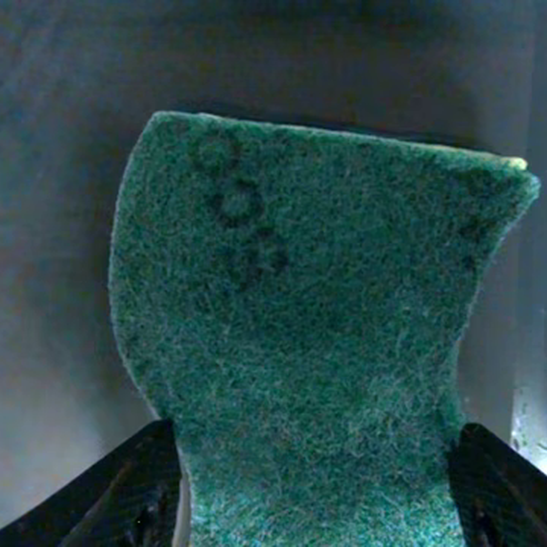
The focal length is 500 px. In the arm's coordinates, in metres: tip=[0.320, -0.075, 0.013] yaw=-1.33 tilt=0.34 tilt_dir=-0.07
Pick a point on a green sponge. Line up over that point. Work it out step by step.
Green sponge: pixel (313, 304)
Going straight down, the gripper lands at: (311, 449)
Error right in the image ≈ 0.000 m
Error up in the image ≈ 0.029 m
Image right, in the arm's axes = (cos(yaw), sin(yaw)) = (cos(-1.33), sin(-1.33)) = (0.238, -0.971)
Image up, in the arm's axes = (-sin(yaw), cos(yaw)) = (0.971, 0.238)
Move = error right · image right + error up · image up = 0.000 · (0.238, -0.971) + 0.029 · (0.971, 0.238) = (0.028, 0.007) m
New position = tip + move = (0.320, -0.075) + (0.028, 0.007) = (0.348, -0.068) m
Length of the move = √(0.028² + 0.007²) = 0.029 m
Already lined up (within 0.02 m)? 0.029 ≥ 0.02, so no
